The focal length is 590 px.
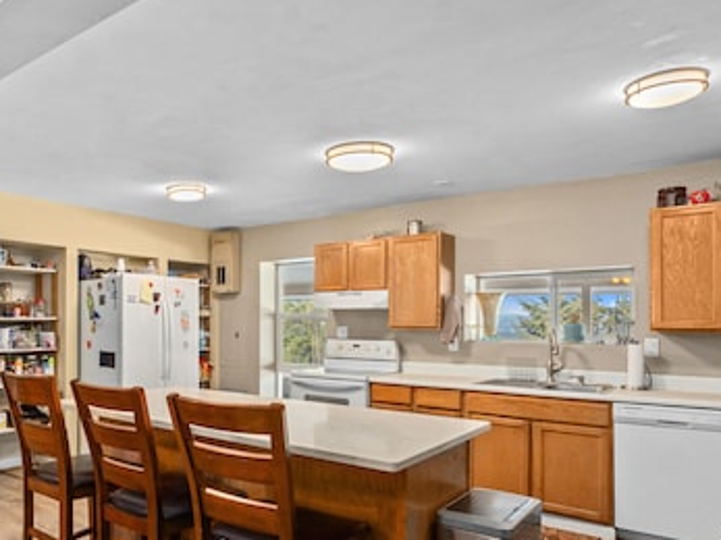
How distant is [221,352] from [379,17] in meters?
4.90

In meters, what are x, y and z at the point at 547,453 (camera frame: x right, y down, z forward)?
(1.21, 1.24, 4.14)

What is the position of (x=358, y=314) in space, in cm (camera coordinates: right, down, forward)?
(-5, 44, 575)

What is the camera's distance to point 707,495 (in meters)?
3.73

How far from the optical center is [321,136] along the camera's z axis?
358cm

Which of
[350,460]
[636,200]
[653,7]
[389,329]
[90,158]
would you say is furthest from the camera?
[389,329]

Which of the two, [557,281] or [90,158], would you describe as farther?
[557,281]

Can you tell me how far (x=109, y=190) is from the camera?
15.0 feet

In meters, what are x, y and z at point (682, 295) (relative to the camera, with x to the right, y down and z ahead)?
(2.00, 0.20, 4.25)

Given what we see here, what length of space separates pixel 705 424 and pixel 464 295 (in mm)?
1980

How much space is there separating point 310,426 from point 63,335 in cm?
353

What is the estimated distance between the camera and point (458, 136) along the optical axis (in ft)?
12.2

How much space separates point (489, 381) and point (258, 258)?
9.08ft

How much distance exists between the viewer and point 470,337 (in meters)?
5.21

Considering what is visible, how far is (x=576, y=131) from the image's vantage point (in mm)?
3739

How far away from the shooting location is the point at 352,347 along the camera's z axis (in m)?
5.60

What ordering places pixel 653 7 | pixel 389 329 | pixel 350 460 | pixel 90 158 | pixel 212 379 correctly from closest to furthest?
pixel 350 460
pixel 653 7
pixel 90 158
pixel 389 329
pixel 212 379

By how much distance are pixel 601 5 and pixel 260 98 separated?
145 centimetres

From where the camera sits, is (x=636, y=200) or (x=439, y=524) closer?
(x=439, y=524)

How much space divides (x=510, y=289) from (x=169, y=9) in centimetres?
377

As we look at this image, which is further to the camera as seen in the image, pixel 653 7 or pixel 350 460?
pixel 653 7

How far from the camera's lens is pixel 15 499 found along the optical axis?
12.8 feet

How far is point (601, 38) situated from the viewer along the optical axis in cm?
262
